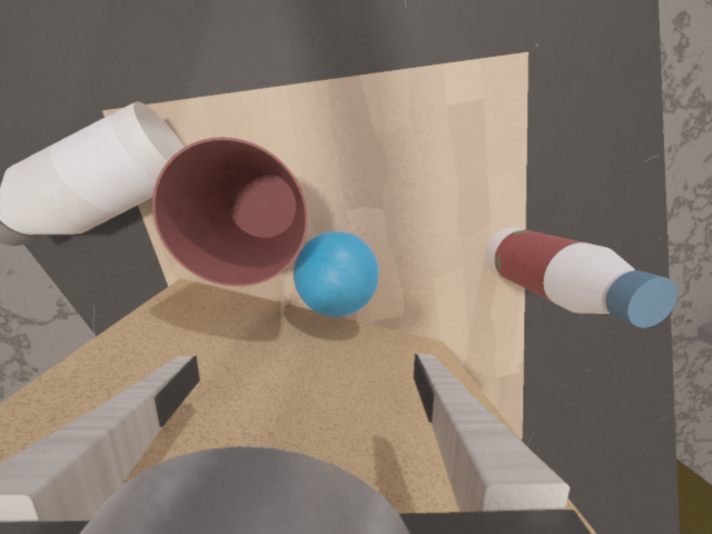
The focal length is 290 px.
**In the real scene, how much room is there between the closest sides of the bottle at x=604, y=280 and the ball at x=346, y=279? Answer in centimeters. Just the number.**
11.1

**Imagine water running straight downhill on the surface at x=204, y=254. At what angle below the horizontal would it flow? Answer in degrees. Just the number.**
85

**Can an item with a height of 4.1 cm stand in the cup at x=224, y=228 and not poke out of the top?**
yes

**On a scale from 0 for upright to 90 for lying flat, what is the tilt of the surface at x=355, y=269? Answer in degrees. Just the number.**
60

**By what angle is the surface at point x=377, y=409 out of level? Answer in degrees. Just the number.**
90

